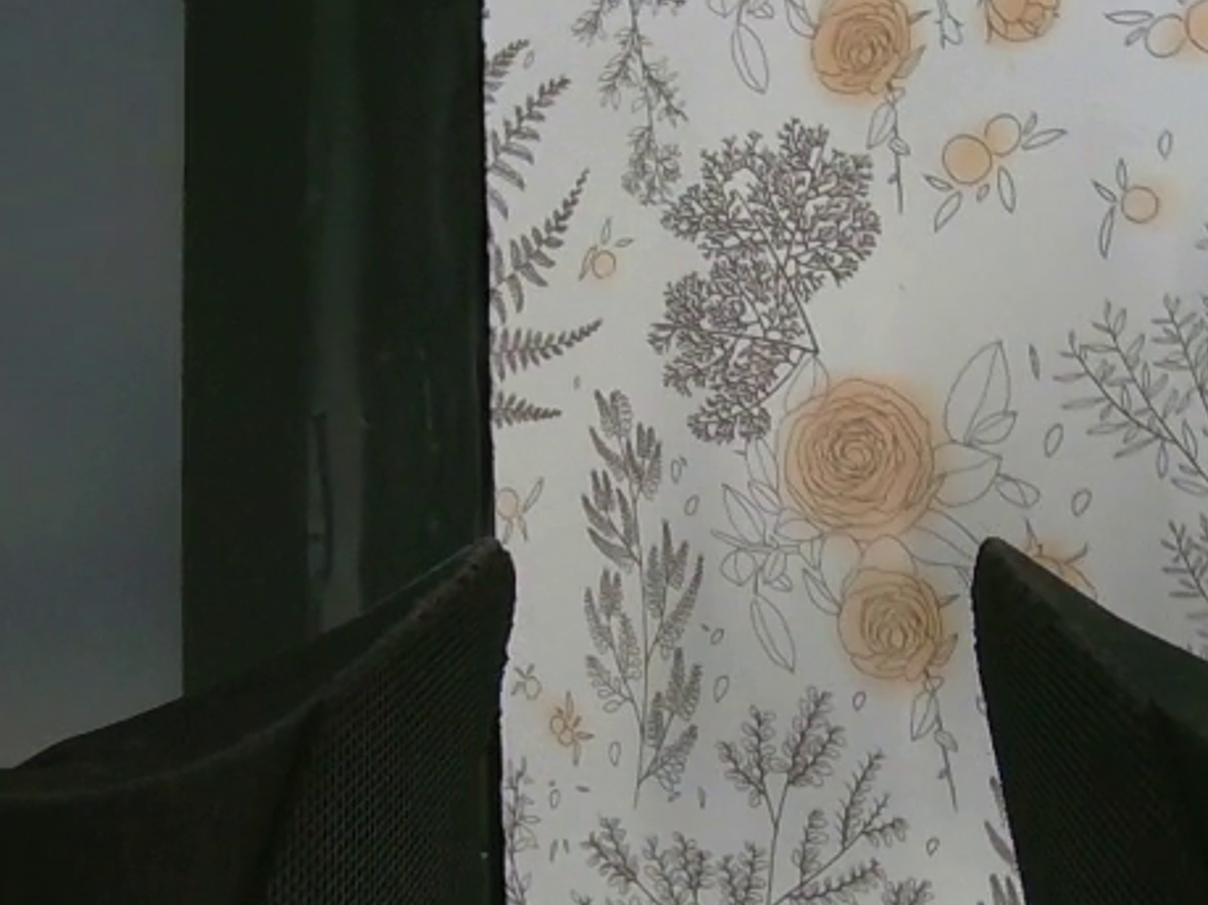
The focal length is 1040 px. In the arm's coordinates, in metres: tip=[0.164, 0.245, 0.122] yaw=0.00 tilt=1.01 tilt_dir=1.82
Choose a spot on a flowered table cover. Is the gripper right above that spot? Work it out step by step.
Flowered table cover: pixel (985, 156)
Spot straight below the gripper: (909, 548)
Gap right in the picture ≈ 0.021 m
Gap up in the picture ≈ 0.095 m
Picture right, in the arm's axes = (cos(yaw), sin(yaw)) = (cos(0.00), sin(0.00)) = (1.000, 0.000)
Picture up, in the arm's axes = (-sin(yaw), cos(yaw)) = (0.000, 1.000)
Move = gap right × picture right + gap up × picture up = 0.021 × (1.000, 0.000) + 0.095 × (0.000, 1.000) = (0.021, 0.095) m
Target = tip + move = (0.164, 0.245) + (0.021, 0.095) = (0.185, 0.340) m
Length of the move = √(0.021² + 0.095²) = 0.097 m
Lined up (within 0.02 m)? 0.097 ≥ 0.02, so no
